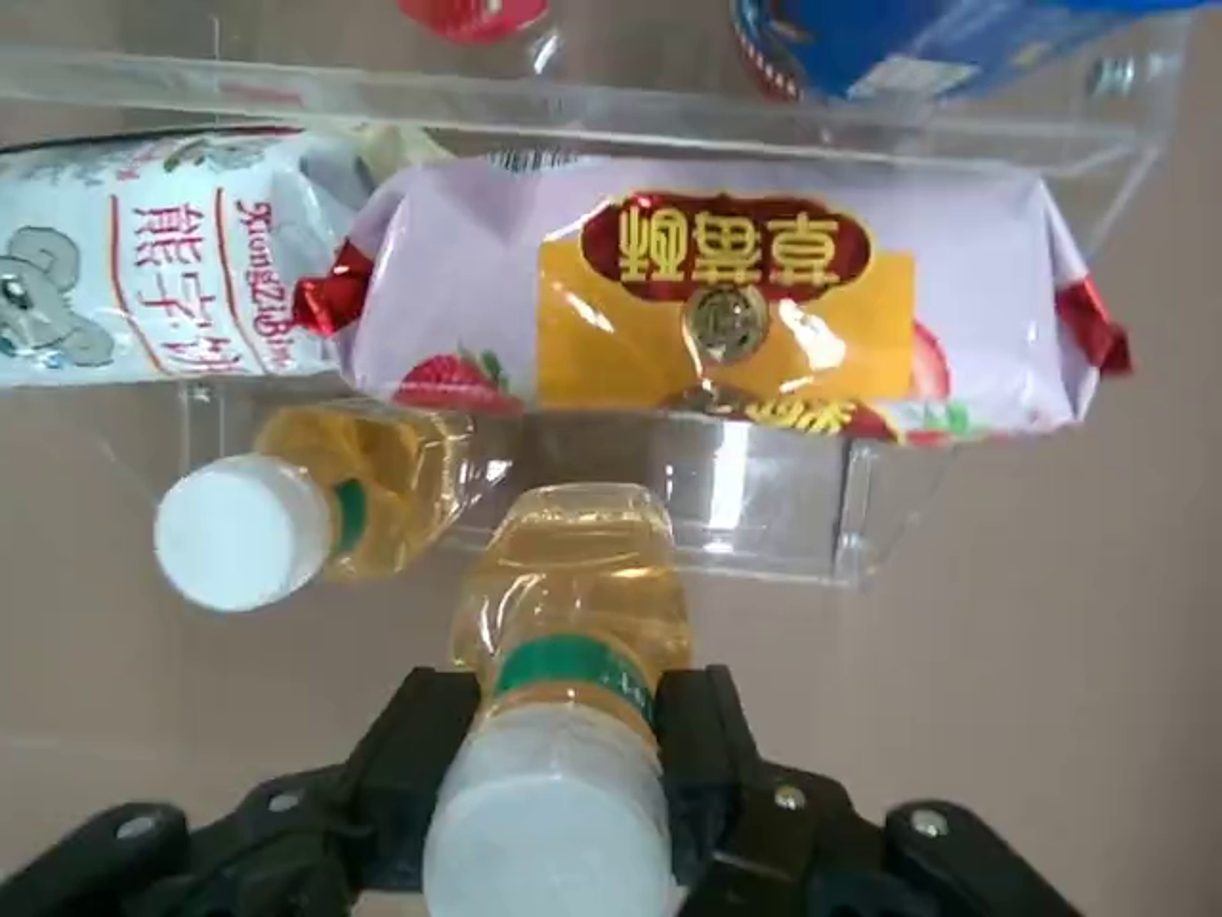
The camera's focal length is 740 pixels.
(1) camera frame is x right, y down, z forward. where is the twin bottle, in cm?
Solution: (-8.3, 1.4, 19.8)
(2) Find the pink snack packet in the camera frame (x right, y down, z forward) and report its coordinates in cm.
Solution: (2.4, -3.4, 15.9)
